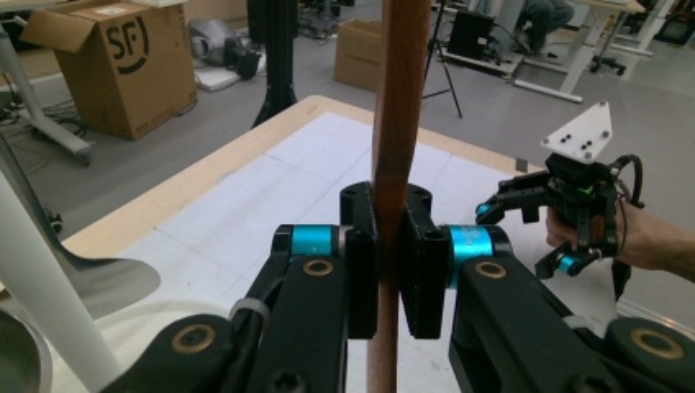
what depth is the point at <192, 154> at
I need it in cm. approximately 162.7 cm
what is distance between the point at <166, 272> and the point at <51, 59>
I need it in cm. approximately 253.4 cm
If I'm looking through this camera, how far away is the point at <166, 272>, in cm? approximately 36.8 cm
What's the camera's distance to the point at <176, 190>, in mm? approximately 491 mm
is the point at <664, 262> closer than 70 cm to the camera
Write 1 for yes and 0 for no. 1
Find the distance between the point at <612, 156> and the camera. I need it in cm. approximately 202.2 cm
